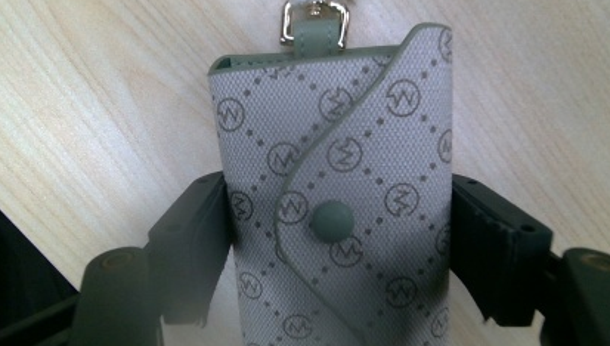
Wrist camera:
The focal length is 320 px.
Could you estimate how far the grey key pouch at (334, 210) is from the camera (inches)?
2.6
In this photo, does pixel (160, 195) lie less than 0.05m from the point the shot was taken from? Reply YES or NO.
NO.
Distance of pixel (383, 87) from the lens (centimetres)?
6.6
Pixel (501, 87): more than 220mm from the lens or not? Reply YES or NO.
NO.
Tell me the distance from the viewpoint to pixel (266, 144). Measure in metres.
0.072
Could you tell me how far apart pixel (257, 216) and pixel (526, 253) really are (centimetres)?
5.6
